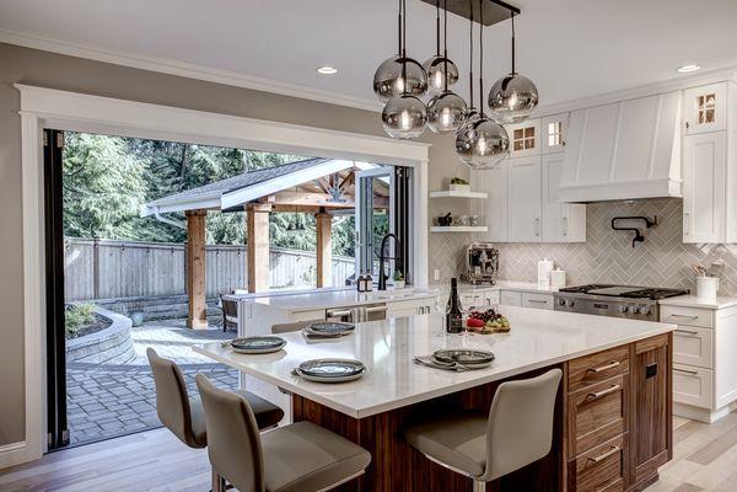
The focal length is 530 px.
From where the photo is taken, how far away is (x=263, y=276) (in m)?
7.42

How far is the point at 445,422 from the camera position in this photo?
7.27ft

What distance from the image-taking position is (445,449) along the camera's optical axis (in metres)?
2.00

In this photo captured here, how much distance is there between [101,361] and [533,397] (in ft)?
19.7

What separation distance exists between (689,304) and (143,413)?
446 centimetres

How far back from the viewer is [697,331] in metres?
4.11

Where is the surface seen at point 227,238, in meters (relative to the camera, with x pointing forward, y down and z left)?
(11.77, -0.18, 3.10)

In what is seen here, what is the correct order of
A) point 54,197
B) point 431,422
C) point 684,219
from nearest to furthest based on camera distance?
point 431,422
point 54,197
point 684,219

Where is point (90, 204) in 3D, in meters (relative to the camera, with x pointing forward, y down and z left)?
(10.10, -0.78, 5.27)

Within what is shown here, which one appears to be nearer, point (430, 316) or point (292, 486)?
point (292, 486)

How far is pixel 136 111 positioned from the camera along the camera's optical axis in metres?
3.76

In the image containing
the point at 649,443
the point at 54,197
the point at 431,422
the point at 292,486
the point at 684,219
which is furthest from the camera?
the point at 684,219

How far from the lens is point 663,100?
4.55m

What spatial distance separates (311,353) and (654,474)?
7.01 ft

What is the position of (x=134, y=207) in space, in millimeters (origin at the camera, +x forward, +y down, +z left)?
(10797, -783, 4735)

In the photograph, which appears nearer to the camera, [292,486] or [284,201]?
[292,486]

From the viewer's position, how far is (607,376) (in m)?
2.64

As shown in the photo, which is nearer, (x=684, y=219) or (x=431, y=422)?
(x=431, y=422)

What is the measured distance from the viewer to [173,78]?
3955 mm

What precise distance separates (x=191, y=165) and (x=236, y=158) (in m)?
1.01

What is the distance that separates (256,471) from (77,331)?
7.25 metres

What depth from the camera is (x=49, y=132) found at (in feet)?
11.9

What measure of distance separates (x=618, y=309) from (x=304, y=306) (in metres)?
2.63
